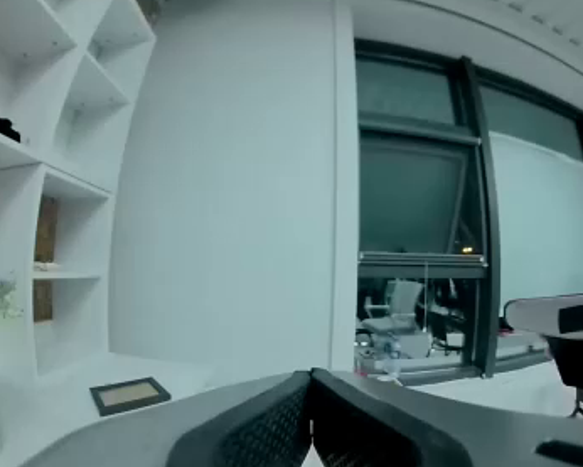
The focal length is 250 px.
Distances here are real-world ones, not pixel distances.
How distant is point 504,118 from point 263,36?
177.6cm

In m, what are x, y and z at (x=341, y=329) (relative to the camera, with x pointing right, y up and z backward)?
(0.201, -0.390, -0.977)

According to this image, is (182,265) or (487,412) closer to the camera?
(487,412)

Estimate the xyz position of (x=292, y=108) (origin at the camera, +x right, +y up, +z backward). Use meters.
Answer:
(0.002, 0.576, -1.112)

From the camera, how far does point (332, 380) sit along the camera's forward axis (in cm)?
9.3

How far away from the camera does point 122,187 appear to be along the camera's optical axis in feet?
3.439

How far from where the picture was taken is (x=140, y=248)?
1016 mm

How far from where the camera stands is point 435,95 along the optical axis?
158.2cm

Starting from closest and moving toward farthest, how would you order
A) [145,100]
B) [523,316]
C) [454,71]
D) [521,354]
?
[523,316], [145,100], [521,354], [454,71]

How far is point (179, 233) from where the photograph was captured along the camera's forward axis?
1028mm

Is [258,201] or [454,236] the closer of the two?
[258,201]

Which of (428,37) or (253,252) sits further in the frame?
(428,37)

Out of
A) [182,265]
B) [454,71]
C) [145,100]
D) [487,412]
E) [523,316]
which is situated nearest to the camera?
[487,412]

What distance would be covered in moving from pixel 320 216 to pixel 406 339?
36.68 inches

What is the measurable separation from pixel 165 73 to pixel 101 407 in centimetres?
141.5

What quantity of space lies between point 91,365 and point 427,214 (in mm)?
1772

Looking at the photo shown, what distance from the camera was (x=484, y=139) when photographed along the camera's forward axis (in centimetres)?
137.6

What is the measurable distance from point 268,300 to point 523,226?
1.755 metres

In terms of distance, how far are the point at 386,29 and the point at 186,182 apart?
1.658 metres

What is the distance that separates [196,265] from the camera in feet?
3.323

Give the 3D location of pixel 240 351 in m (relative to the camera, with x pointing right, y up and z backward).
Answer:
(-0.213, -0.483, -0.973)

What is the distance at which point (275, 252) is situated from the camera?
1.028m

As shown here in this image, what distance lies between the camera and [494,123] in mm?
1471
